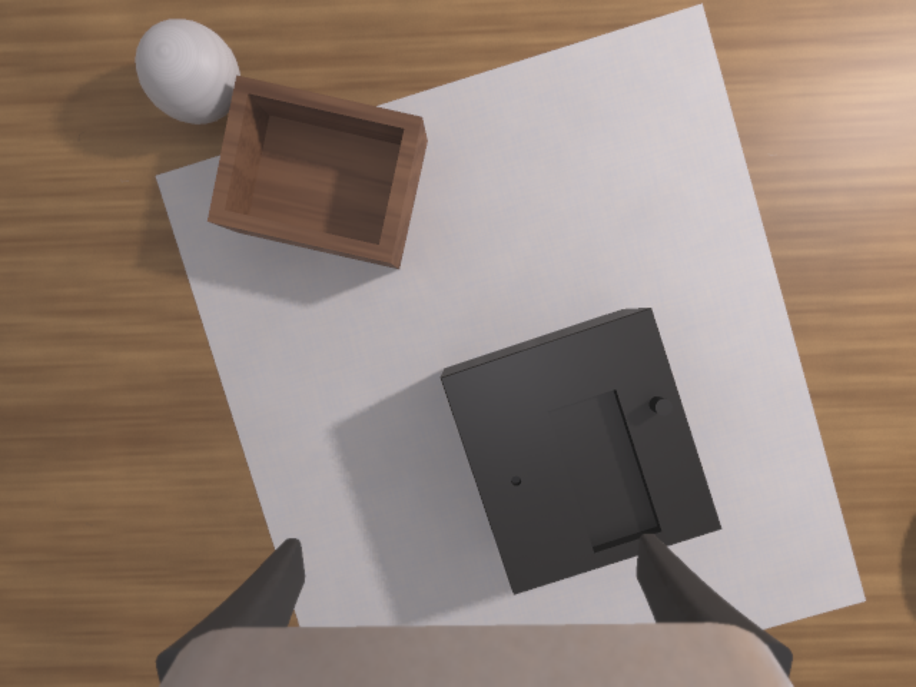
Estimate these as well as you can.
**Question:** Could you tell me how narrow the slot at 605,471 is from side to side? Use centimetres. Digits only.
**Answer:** 3

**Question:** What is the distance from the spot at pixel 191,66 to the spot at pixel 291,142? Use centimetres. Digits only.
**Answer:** 5

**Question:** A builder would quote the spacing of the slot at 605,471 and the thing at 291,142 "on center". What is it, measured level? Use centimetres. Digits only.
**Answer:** 18

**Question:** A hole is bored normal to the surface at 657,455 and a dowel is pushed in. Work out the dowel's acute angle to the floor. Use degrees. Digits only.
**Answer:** 90

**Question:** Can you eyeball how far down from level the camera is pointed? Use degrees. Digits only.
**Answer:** 87

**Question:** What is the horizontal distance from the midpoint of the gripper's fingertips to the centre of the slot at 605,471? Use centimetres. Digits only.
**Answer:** 6

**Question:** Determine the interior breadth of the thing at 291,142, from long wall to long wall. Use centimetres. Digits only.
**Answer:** 5

